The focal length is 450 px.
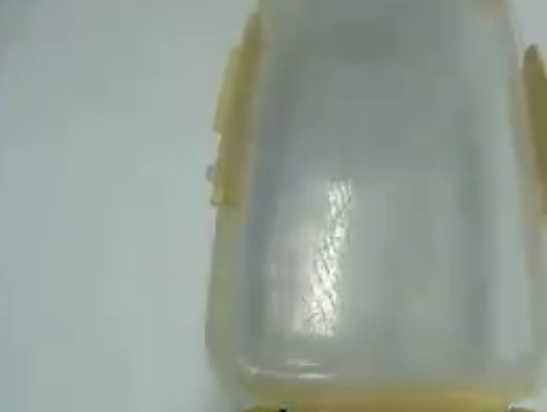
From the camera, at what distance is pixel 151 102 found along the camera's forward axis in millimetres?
237

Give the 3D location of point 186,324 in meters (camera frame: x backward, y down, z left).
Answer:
(-0.197, 0.053, 0.041)

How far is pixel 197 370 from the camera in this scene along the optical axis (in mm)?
190

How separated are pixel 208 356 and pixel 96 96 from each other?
0.512 ft

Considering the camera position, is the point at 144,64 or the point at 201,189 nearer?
the point at 201,189

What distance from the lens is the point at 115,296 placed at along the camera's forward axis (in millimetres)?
203

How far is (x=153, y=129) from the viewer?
0.231 meters

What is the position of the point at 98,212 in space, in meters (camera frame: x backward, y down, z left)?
(-0.217, 0.003, 0.091)

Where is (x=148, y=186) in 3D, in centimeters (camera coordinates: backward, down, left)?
(-22.0, -1.0, 6.4)

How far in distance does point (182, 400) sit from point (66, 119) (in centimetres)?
16.3

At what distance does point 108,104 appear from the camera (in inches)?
9.37

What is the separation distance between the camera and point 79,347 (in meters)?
0.196

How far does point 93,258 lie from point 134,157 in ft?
0.181

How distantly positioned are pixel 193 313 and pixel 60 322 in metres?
0.072

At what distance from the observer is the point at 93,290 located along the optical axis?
0.204m

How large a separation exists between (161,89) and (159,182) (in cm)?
5.5

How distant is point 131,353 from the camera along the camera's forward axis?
19.4 centimetres

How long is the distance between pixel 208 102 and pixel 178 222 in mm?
67

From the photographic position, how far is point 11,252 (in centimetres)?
21.3
